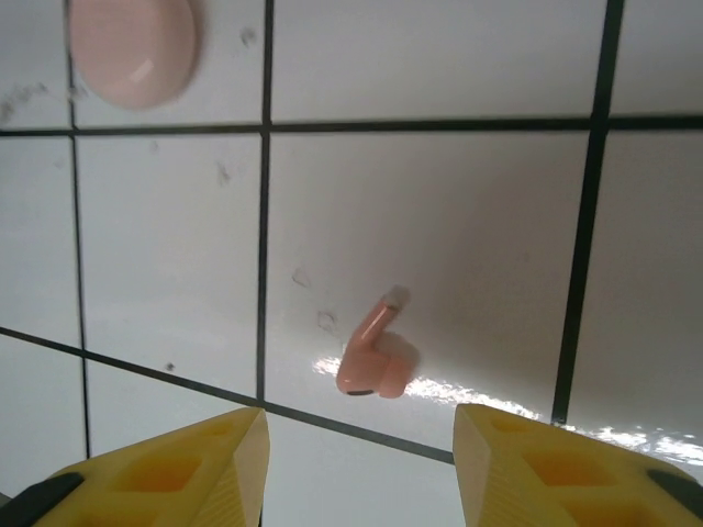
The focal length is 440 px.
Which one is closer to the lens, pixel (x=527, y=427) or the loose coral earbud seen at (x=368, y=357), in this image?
Pixel (x=527, y=427) is in front.

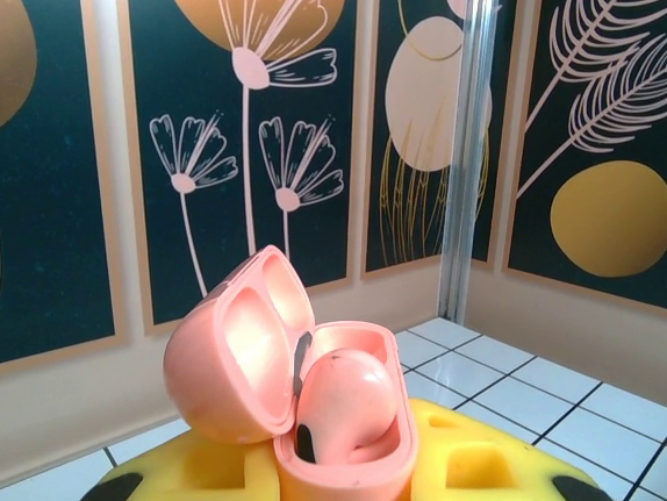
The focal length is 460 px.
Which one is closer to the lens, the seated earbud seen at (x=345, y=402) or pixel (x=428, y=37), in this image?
The seated earbud seen at (x=345, y=402) is in front.

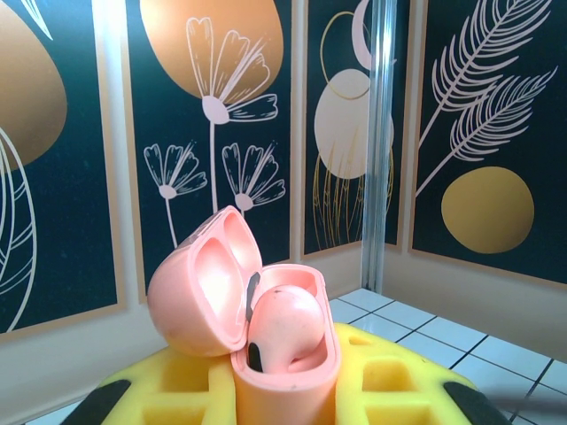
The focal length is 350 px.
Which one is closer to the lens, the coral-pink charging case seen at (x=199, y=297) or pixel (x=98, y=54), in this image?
The coral-pink charging case seen at (x=199, y=297) is in front.

